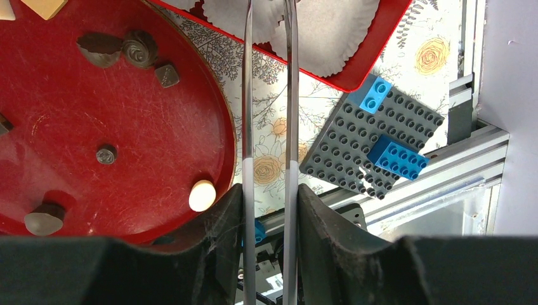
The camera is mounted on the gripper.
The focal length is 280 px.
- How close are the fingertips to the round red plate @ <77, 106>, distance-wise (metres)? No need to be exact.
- Around 0.21 m, I'd say.
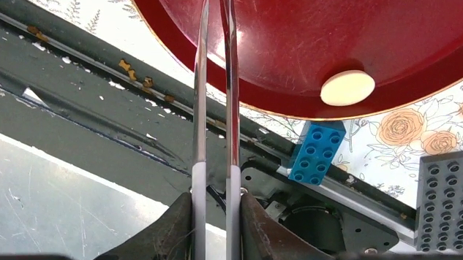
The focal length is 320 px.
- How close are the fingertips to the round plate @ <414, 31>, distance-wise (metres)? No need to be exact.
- Around 0.20 m, I'd say.
